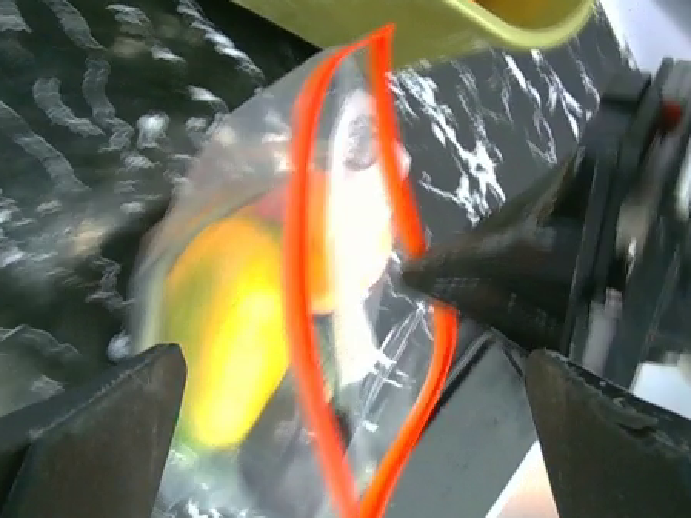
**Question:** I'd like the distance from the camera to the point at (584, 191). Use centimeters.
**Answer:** about 17.9 centimetres

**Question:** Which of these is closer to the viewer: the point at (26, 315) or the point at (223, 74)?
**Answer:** the point at (26, 315)

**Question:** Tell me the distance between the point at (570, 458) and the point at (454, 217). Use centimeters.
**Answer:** about 42.4 centimetres

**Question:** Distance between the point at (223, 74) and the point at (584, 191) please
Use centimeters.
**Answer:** about 30.8 centimetres

